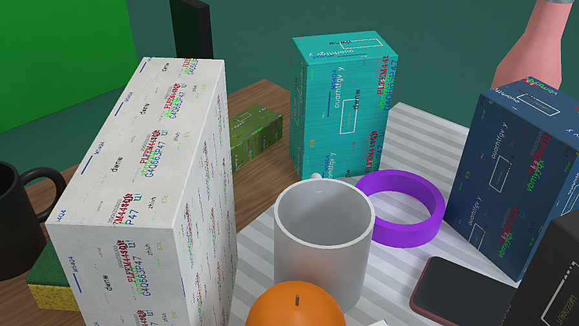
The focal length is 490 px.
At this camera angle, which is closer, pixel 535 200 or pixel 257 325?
pixel 257 325

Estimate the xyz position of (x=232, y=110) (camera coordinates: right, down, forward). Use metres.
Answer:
(-0.080, -0.073, 0.683)

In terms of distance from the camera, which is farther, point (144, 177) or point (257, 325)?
point (257, 325)

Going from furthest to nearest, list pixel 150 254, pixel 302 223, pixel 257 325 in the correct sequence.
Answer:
pixel 302 223 > pixel 257 325 > pixel 150 254

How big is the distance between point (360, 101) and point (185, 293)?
0.318 m

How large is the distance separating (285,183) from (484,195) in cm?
21.5

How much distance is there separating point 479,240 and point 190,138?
0.334 meters

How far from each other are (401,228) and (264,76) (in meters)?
1.760

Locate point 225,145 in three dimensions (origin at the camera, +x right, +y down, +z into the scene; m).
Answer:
(-0.047, -0.013, 0.361)

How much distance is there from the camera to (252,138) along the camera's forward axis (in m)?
0.579

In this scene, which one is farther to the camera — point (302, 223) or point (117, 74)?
point (117, 74)

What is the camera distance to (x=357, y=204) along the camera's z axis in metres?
0.422

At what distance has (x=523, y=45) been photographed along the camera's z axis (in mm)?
460

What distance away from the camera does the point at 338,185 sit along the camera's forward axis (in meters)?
0.427

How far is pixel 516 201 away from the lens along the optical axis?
0.424 meters

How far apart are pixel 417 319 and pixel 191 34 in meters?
1.494

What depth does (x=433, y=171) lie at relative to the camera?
22.86 inches

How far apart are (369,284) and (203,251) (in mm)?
214

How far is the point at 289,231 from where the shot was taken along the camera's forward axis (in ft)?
1.476

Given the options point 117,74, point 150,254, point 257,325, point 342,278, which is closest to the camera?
point 150,254

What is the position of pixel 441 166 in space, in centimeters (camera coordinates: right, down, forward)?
(18.3, 0.4, 58.9)

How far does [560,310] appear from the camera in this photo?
23.2 centimetres

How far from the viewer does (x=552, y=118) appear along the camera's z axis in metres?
0.393
